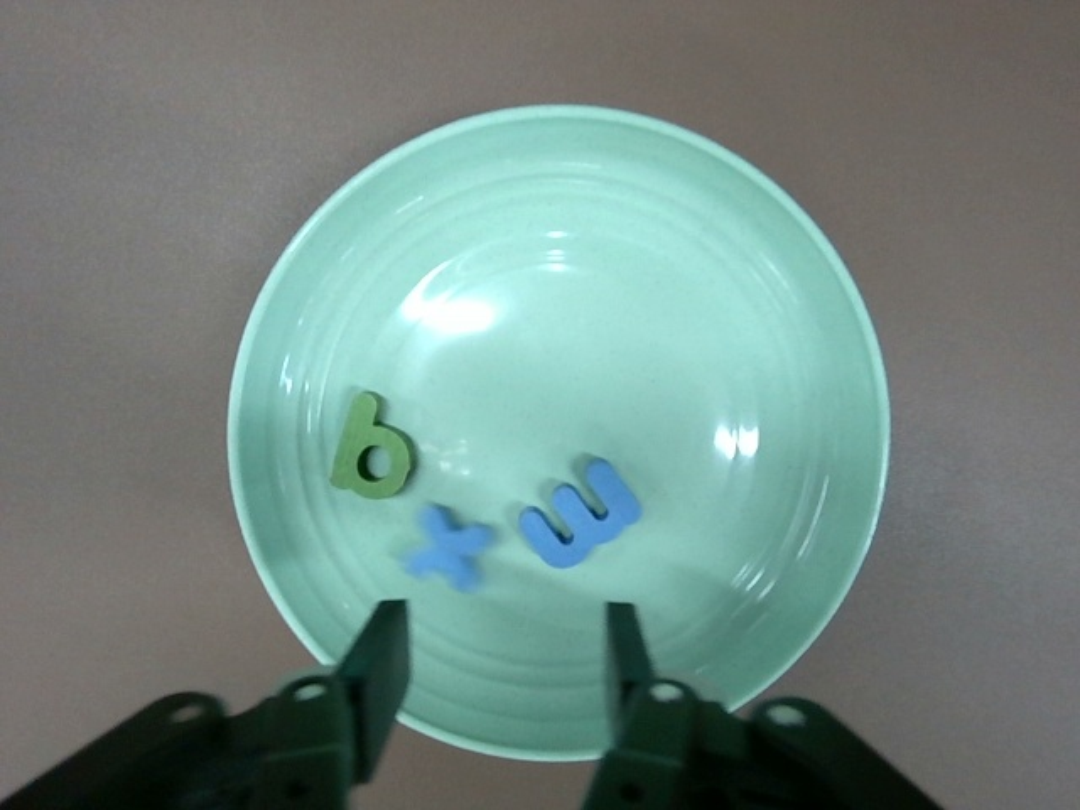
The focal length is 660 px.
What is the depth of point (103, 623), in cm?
22.2
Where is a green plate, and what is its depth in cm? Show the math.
Location: (561, 287)
Edges: (247, 538), (865, 317)
Span in pixels = sqrt((865 - 247)**2 + (538 - 317)**2) = 656 px
True span ~ 19.6 cm
Distance = focal length * true span / span in pixels = 660 * 19.6 / 656 = 19.7 cm
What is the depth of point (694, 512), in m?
0.222
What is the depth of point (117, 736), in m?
0.101
